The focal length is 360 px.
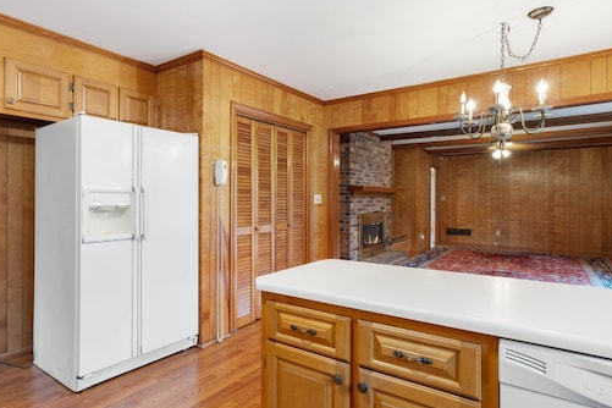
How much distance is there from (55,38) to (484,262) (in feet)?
24.1

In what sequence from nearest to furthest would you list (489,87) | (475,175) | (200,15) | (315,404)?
(315,404) → (200,15) → (489,87) → (475,175)

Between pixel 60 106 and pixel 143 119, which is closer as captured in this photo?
pixel 60 106

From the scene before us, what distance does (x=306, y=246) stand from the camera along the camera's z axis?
4256 mm

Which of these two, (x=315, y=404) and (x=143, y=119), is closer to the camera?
(x=315, y=404)

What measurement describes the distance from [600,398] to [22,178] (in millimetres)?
3564

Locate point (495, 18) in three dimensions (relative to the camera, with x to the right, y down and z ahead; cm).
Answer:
(128, -125, 246)

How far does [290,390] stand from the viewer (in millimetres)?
1473

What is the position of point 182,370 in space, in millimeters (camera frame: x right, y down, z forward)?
(-895, 1203, 2597)

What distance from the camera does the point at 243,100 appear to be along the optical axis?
11.0 feet

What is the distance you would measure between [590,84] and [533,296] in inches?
105

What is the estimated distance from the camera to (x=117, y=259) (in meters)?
2.45

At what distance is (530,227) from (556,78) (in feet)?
20.4

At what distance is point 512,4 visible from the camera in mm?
2274

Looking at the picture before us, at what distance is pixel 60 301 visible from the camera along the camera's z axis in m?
2.37

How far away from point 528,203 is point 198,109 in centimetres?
816

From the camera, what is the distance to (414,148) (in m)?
7.91

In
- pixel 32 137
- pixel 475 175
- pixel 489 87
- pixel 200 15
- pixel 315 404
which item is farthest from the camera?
pixel 475 175

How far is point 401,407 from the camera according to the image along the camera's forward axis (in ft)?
4.07

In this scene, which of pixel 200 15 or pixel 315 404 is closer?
pixel 315 404

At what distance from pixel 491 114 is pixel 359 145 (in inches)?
123

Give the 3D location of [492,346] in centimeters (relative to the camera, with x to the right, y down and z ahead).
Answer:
(56, 43, 111)

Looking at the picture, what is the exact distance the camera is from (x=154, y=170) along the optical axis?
105 inches
